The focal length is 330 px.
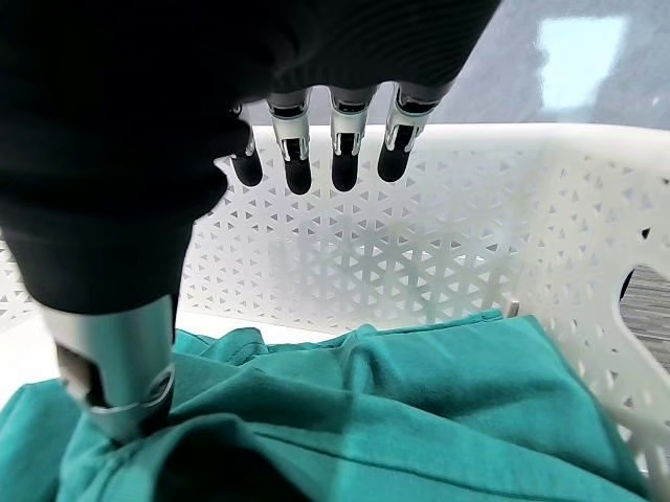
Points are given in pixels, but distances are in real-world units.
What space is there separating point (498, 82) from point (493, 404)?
1.195 feet

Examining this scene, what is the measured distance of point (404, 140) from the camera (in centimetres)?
14.7

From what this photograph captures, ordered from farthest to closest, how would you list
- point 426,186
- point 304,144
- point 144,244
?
point 426,186, point 304,144, point 144,244

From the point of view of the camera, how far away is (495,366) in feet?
0.43

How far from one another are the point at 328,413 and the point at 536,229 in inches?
6.31

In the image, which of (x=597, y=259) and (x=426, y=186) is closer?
(x=597, y=259)

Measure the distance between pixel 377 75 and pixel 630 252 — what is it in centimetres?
10.2

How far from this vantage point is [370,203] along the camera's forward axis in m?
0.24

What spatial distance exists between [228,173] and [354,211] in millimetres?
100

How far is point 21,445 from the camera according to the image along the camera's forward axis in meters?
0.12

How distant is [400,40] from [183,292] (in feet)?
0.97

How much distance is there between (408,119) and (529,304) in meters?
0.14

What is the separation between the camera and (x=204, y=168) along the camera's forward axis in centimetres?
5.9

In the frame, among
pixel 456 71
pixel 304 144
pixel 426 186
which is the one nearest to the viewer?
pixel 456 71

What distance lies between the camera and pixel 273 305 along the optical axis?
0.969ft

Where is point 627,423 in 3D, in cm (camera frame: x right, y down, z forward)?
(10.8, 5.5, 11.5)

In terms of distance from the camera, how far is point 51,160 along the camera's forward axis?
0.04 meters

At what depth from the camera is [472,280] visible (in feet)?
0.79

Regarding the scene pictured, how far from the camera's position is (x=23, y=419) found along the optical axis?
5.12 inches

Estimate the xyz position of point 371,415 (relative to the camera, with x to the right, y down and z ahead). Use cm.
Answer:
(1.7, 4.9, 10.8)

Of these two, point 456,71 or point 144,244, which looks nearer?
point 144,244

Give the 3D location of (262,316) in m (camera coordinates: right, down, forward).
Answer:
(-0.053, 0.046, 0.303)

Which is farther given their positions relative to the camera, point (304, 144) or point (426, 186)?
point (426, 186)
